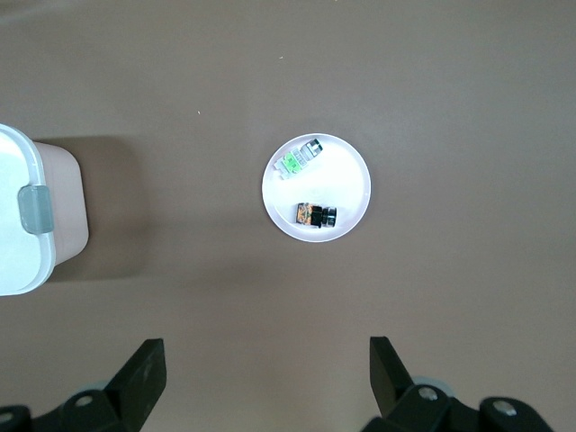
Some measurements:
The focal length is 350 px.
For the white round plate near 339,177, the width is seven inches.
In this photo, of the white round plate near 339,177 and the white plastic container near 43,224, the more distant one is the white round plate.
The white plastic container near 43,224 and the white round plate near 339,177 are eighteen inches apart.
